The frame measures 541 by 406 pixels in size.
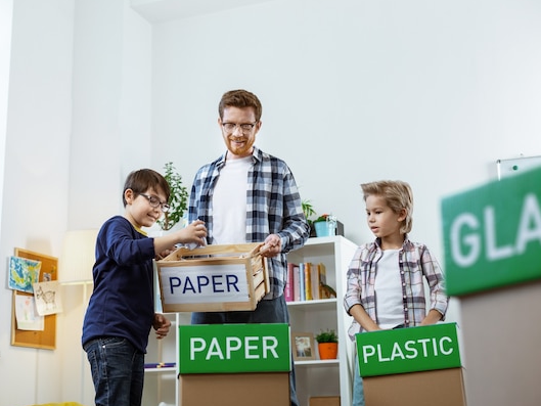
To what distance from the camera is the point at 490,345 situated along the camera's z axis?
60 centimetres

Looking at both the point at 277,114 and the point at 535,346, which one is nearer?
the point at 535,346

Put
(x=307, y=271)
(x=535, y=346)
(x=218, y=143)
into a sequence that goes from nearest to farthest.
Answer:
(x=535, y=346), (x=307, y=271), (x=218, y=143)

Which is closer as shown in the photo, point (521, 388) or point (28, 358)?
point (521, 388)

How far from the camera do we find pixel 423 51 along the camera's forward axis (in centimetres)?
399

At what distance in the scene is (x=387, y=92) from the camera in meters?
4.03

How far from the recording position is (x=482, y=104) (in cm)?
379

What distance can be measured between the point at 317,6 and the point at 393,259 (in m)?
2.26

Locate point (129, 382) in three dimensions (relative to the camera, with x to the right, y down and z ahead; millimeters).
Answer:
(-386, 492, 1993)

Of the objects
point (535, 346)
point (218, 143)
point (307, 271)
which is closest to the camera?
point (535, 346)

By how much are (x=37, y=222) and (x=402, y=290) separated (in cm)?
231

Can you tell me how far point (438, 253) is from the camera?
3802 millimetres

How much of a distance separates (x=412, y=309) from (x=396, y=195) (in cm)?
41

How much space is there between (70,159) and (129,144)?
361mm

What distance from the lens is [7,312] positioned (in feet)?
11.9

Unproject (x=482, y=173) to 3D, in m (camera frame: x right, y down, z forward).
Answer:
(1.07, -0.15, 3.70)

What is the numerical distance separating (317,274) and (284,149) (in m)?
0.85

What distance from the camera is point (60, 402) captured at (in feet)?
12.8

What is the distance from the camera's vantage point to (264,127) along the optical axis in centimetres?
428

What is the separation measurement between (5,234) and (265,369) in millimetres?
2319

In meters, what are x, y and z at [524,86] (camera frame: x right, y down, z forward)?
(1.29, -0.59, 3.73)

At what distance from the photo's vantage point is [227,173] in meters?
2.21

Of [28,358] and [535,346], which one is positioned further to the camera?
[28,358]
